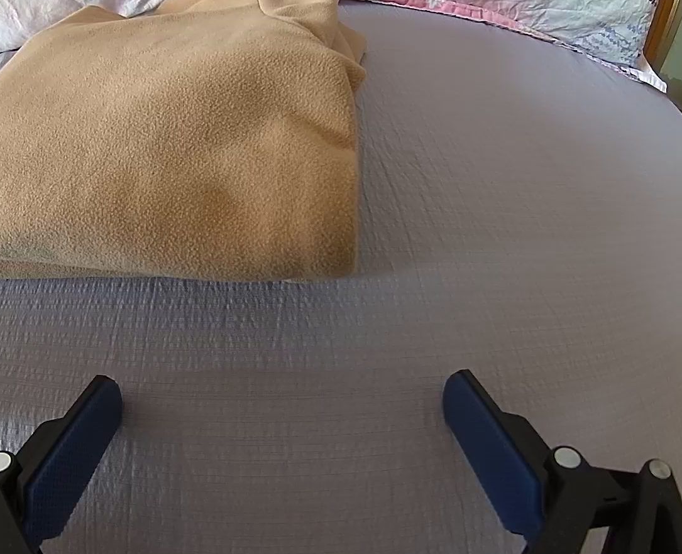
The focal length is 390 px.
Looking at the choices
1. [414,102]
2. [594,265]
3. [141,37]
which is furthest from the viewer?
[414,102]

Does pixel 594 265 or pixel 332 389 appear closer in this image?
pixel 332 389

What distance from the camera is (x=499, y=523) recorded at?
9.3 cm

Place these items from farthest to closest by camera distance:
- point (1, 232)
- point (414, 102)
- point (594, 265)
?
point (414, 102)
point (594, 265)
point (1, 232)

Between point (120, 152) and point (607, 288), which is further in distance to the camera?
point (607, 288)

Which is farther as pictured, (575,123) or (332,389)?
(575,123)

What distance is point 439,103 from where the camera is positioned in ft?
0.685

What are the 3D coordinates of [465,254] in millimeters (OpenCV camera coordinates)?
(48, -8, 144)

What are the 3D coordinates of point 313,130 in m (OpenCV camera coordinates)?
(-0.007, -0.040, 0.101)

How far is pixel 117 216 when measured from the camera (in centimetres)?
9.0

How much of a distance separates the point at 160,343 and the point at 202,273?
3.3 centimetres

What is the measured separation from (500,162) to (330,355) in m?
0.138

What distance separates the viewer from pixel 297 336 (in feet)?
0.386

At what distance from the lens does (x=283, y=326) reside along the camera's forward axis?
0.391ft

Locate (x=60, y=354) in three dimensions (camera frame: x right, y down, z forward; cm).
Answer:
(-9.1, 2.7, 10.1)

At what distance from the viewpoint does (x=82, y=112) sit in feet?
0.343

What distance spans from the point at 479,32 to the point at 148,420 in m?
0.405

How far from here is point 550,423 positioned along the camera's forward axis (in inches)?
4.45

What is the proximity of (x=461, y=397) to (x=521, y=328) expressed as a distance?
46mm

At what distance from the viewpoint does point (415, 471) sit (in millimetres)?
98

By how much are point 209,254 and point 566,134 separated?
0.805ft

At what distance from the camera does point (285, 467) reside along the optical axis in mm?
95

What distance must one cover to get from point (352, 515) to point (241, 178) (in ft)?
0.312
